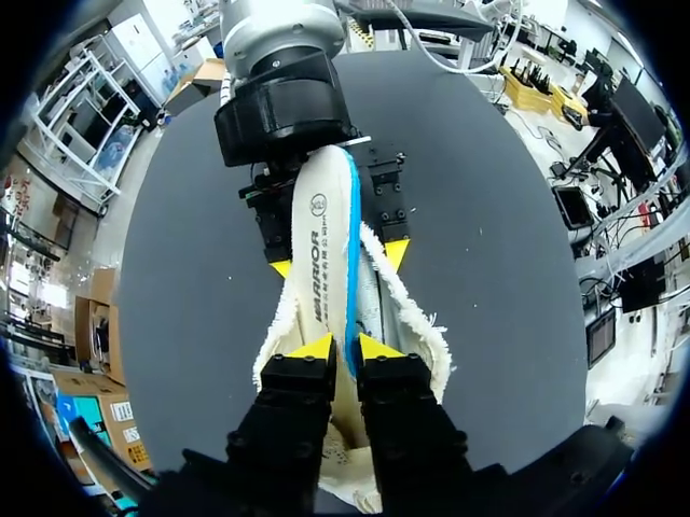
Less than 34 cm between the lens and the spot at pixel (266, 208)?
Yes.

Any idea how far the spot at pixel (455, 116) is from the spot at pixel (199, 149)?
Estimated: 41.3 cm.

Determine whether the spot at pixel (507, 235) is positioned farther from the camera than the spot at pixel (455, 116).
No.

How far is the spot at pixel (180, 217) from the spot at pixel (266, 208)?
Roughly 19.0 cm in a straight line.

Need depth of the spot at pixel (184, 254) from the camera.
Its depth is about 24.0 cm.

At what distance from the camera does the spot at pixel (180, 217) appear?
About 26.1 cm from the camera.

